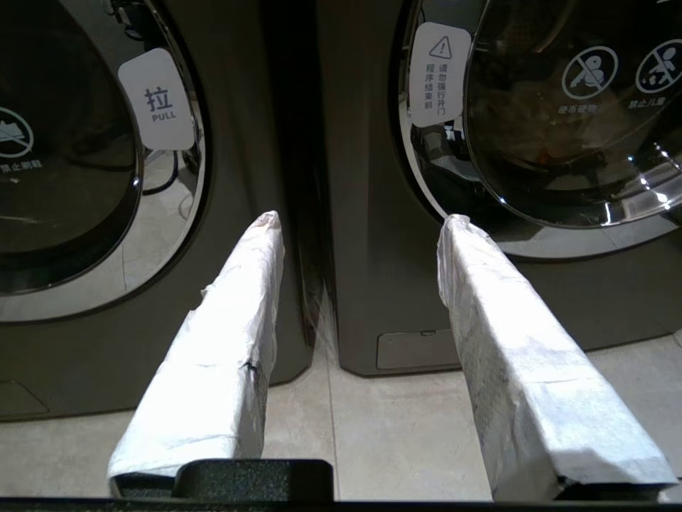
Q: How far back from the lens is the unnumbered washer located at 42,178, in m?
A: 0.471 metres.
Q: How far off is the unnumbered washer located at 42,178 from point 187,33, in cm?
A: 22.7 centimetres.
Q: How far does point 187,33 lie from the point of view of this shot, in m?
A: 0.396 metres.
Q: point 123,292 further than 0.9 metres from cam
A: No.
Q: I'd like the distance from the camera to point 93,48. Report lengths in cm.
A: 38.6 centimetres.
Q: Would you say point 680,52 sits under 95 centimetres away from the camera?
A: Yes.
